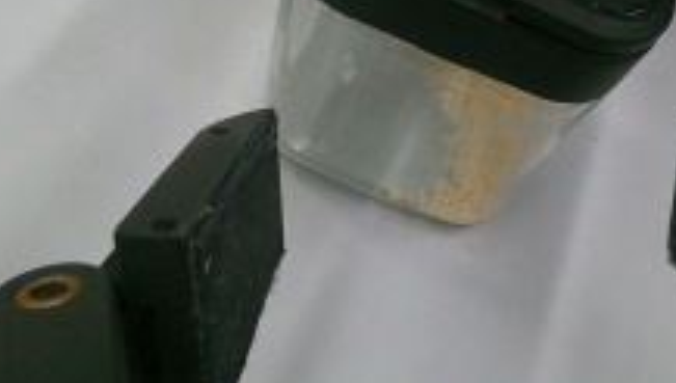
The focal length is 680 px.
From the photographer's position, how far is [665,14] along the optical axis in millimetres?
119

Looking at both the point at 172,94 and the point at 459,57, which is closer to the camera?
the point at 459,57

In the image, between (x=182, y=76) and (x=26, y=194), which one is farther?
(x=182, y=76)

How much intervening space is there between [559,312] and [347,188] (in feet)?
0.22

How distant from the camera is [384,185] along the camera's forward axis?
17.8 centimetres

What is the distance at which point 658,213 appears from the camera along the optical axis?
20.4cm

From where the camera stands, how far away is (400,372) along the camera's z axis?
168mm

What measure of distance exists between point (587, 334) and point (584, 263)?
21 millimetres

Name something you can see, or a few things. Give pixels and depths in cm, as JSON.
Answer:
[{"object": "jar", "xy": [453, 23], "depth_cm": 12.1}]

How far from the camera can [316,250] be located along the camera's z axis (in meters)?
0.18

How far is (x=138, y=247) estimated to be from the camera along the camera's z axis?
7.3 centimetres

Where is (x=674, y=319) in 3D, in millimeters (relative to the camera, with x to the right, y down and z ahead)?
(98, 37, 189)

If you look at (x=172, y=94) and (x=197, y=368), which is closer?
(x=197, y=368)

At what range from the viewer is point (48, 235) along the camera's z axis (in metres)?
0.17

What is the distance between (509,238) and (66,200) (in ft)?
0.38

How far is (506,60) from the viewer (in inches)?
4.89

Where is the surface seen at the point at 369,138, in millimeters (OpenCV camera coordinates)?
(8, -13, 163)
